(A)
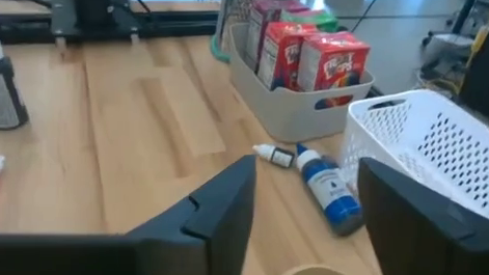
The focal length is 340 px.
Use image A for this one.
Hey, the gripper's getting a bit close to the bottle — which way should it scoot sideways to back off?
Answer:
left
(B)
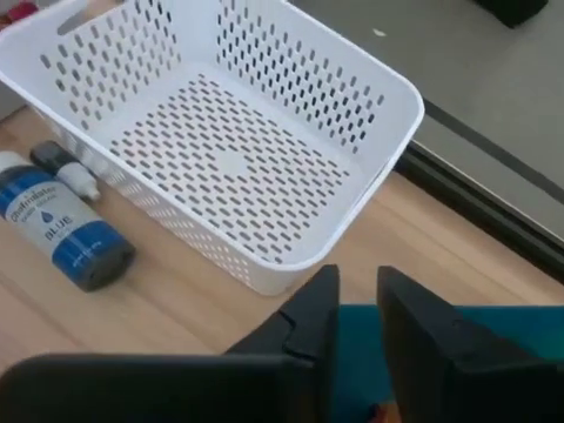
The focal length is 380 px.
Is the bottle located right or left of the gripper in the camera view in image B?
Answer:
left
